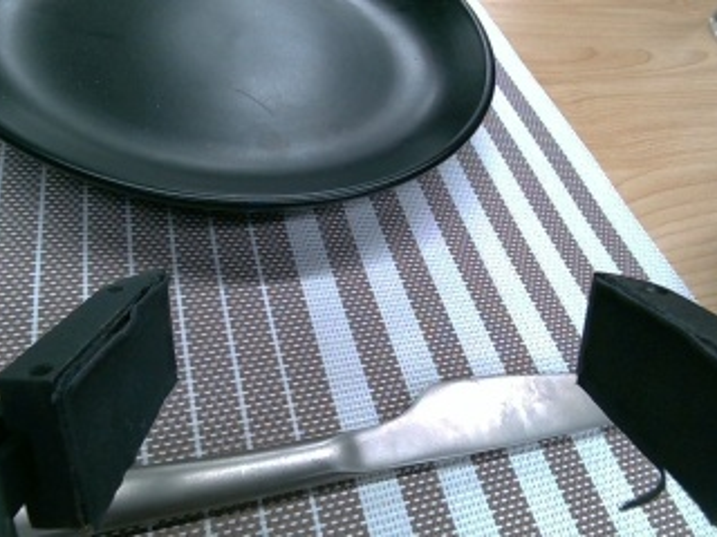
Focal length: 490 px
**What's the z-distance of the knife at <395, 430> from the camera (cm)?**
Around 13.0 centimetres

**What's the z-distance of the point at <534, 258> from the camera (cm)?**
Around 18.6 centimetres

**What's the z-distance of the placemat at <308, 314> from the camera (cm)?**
Around 15.0 centimetres

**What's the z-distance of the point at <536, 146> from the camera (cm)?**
Around 22.5 centimetres

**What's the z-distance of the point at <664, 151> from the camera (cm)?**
Around 24.9 centimetres

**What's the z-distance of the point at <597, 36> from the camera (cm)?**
Around 30.4 centimetres

